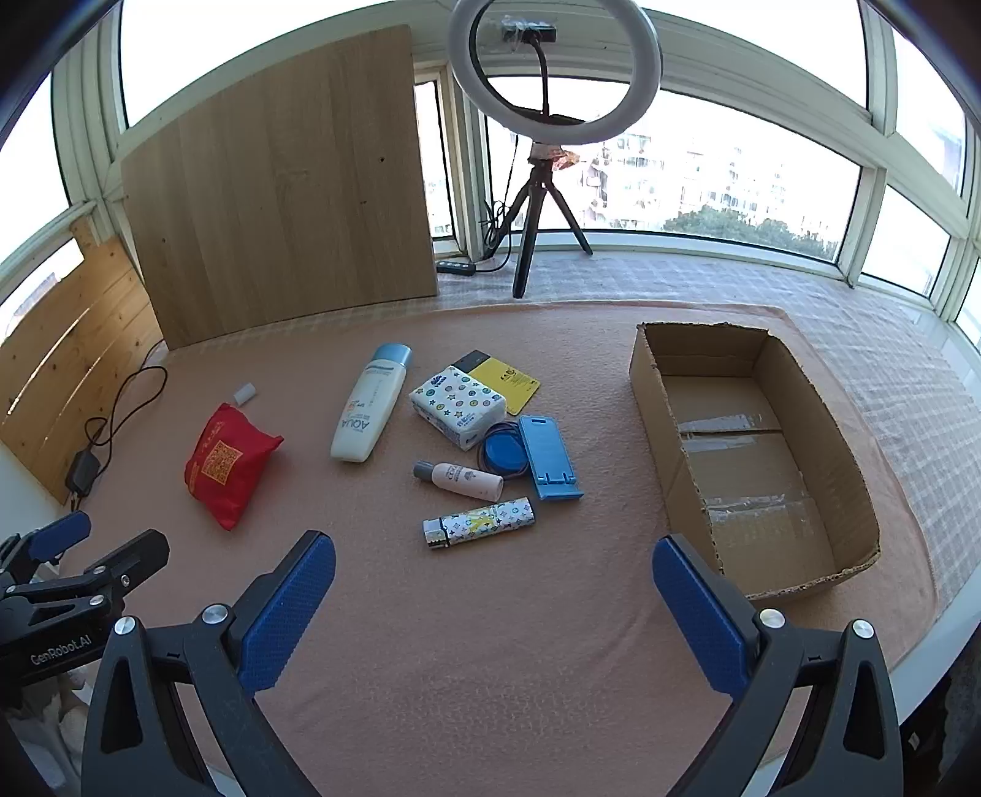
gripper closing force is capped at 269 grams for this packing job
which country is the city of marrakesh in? morocco
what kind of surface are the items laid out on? a pinkish-brown cloth
Please estimate how far the white AQUA bottle at pixel (368, 405) lies from the blue phone stand at pixel (547, 459). approx. 16.8 cm
Estimate the distance between the camera and the patterned lighter at pixel (479, 522). approx. 26.8 cm
Give the depth of the tripod at pixel (538, 187) relative to the camera. approx. 43.8 cm
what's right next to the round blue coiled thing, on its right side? a blue folding phone stand
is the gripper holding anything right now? no, nothing
Let's figure out how wide the blue round case at pixel (503, 452) is. approx. 3.8 cm
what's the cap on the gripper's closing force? 269 grams
